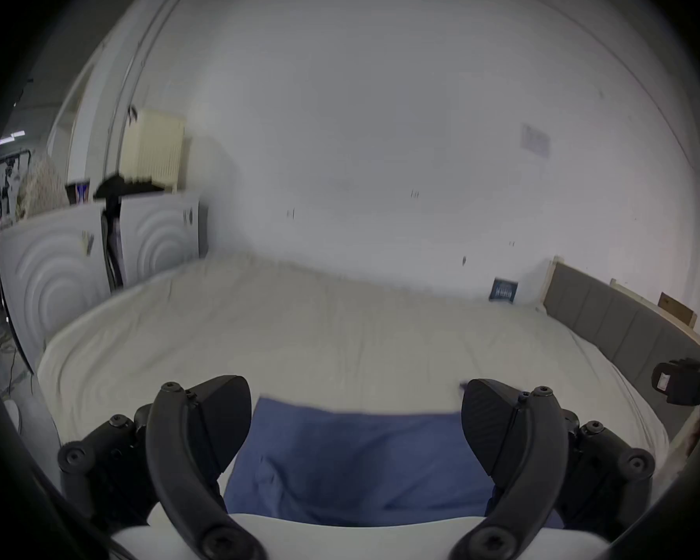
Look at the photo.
**Question:** How far is the surface at (369, 325) to the surface at (479, 389)?
1) 394 millimetres 2) 255 millimetres 3) 609 millimetres
**Answer:** 3

**Question:** distance from camera to the surface at (278, 111)?
1) 982 millimetres 2) 1747 millimetres 3) 3109 millimetres
**Answer:** 1

**Question:** Say the depth of the surface at (521, 169).
1) 1502 millimetres 2) 2549 millimetres 3) 522 millimetres 4) 885 millimetres
**Answer:** 4

**Question:** I'd like to know which is nearer the camera: the surface at (479, 389) or the surface at (348, 109).
1) the surface at (479, 389) 2) the surface at (348, 109)
**Answer:** 1

**Question:** farther from camera: the surface at (421, 236) or the surface at (369, 325)?
1) the surface at (369, 325) 2) the surface at (421, 236)
**Answer:** 2

**Question:** What distance is the surface at (533, 343) from the camera at?
1) 1123 millimetres 2) 1966 millimetres 3) 642 millimetres
**Answer:** 3

**Question:** Estimate the true distance between the surface at (533, 343) and the surface at (348, 109).
1) 555 millimetres 2) 872 millimetres 3) 1371 millimetres 4) 353 millimetres
**Answer:** 3

